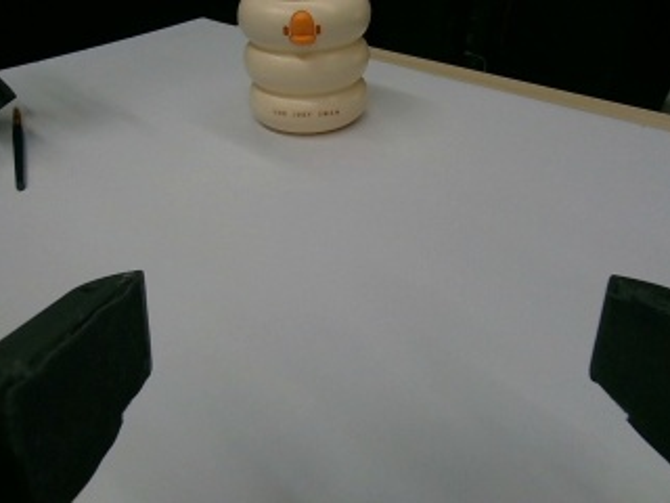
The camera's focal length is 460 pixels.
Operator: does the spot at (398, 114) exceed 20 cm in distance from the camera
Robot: yes
